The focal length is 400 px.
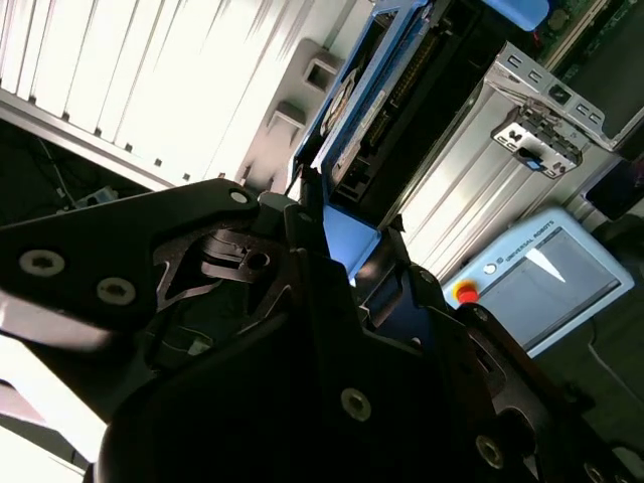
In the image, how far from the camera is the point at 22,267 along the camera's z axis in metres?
0.063

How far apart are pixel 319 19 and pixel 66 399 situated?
1.530 ft

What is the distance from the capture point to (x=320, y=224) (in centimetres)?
11.6

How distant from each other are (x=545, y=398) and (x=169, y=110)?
498mm

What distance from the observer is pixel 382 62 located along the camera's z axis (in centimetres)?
13.6

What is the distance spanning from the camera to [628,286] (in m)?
0.586

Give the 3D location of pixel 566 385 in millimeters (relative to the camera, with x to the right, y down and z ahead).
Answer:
(1221, 729, 1959)

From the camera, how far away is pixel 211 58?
0.458 meters

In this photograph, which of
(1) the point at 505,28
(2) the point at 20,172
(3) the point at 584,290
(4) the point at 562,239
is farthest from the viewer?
(2) the point at 20,172

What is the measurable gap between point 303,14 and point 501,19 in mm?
375

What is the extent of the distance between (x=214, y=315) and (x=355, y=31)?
1.449 metres

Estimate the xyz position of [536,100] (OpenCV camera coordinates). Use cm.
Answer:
(19.4, -12.5, 35.3)

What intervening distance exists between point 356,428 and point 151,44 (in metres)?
0.501

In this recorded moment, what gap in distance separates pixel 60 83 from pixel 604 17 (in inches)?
24.35

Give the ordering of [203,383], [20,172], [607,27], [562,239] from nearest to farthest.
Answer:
1. [203,383]
2. [607,27]
3. [562,239]
4. [20,172]

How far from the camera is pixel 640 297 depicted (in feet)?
5.449

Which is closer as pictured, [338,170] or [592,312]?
[338,170]

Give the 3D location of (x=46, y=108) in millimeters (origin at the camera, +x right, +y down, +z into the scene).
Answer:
(-333, -160, 480)

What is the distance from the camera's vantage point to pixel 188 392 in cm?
6.1

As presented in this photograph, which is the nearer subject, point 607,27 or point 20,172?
point 607,27

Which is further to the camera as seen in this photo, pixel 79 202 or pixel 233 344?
pixel 79 202

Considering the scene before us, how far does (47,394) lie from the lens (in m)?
0.063

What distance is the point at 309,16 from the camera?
43.8 cm
